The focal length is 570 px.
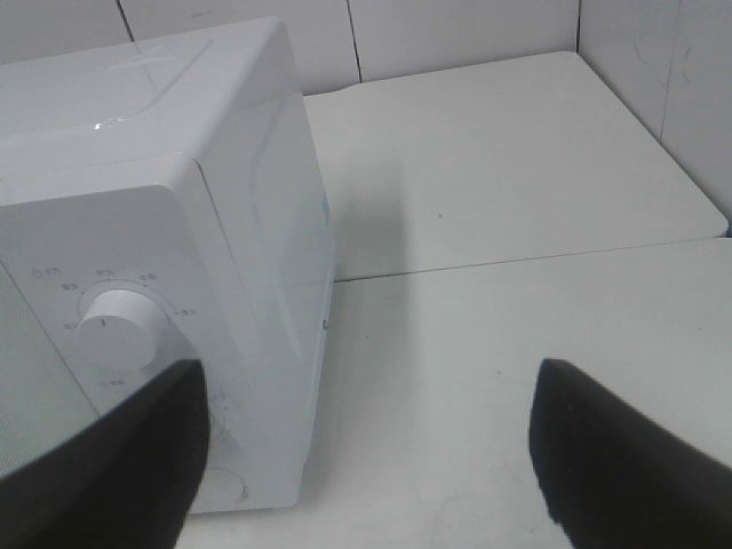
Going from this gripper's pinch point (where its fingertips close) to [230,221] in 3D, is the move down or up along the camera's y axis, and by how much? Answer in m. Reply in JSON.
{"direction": "up", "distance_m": 0.047}

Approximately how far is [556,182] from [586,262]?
15.3cm

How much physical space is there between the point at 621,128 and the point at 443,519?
58.8cm

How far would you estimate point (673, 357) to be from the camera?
0.441 meters

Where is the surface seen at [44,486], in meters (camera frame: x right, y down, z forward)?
(-0.040, 0.029, 0.071)

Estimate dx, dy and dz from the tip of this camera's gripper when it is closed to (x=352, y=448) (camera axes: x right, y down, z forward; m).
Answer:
(-0.010, 0.112, 0.296)

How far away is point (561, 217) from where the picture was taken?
0.612 meters

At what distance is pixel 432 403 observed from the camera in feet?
1.440

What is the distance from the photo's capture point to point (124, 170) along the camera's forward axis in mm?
254

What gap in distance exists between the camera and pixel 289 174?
44.2 centimetres

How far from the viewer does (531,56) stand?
3.355 feet

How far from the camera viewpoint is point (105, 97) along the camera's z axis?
1.153ft

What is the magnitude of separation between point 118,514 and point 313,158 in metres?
0.488

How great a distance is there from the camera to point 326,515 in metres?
0.377

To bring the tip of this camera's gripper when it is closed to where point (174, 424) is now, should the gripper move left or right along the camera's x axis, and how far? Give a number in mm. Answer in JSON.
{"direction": "left", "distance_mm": 34}

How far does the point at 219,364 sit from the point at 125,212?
94mm

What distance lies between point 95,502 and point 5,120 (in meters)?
0.344

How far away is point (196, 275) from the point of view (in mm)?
265

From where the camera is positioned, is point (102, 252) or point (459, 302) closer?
point (102, 252)

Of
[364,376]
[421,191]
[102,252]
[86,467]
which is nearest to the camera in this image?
[86,467]

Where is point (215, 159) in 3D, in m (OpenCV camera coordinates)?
(-0.076, -0.047, 0.288)

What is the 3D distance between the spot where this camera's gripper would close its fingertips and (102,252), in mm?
183

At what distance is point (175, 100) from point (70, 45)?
75.8 centimetres

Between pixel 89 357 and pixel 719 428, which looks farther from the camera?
pixel 719 428

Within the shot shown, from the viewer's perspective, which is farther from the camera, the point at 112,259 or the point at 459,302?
the point at 459,302

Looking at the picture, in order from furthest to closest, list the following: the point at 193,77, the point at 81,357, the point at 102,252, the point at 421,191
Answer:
the point at 421,191
the point at 193,77
the point at 81,357
the point at 102,252

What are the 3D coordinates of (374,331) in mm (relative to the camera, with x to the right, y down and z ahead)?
(7, 72, 516)
